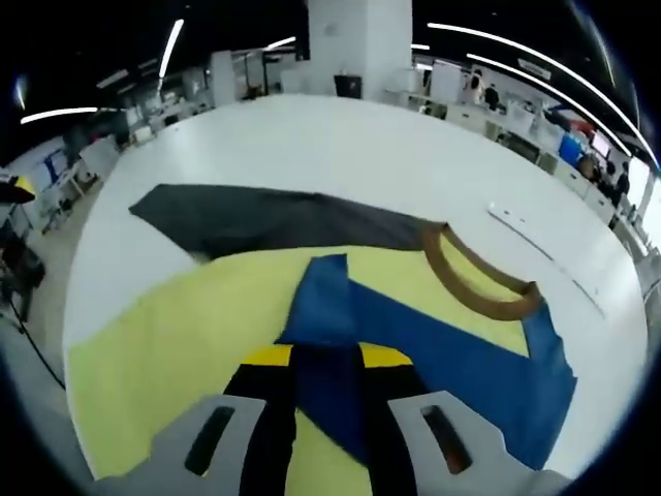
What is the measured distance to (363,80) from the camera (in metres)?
1.966

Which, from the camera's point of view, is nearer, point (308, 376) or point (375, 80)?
point (308, 376)

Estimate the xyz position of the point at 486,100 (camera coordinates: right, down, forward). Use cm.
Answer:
(410.1, -377.2, 346.8)

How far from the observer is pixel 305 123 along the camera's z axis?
0.539m

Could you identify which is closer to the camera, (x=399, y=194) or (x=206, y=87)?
(x=399, y=194)

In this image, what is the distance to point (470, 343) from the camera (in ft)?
0.403

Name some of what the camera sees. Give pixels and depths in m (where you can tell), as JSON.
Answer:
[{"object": "brown collar", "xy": [480, 287], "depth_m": 0.155}, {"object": "thin white strip", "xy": [522, 225]}]

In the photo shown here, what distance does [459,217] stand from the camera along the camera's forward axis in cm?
23.0

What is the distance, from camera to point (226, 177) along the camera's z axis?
1.024ft

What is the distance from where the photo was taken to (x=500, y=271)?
6.53 inches

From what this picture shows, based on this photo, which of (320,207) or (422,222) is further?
(320,207)

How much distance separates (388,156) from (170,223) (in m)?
0.361

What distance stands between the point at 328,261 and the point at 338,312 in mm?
50

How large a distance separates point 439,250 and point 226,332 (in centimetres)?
19.2

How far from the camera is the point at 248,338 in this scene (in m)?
0.134

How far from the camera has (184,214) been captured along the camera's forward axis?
243 mm

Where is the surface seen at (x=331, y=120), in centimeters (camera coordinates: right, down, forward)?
(1.3, -37.0, 55.8)

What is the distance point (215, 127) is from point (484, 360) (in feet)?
2.995
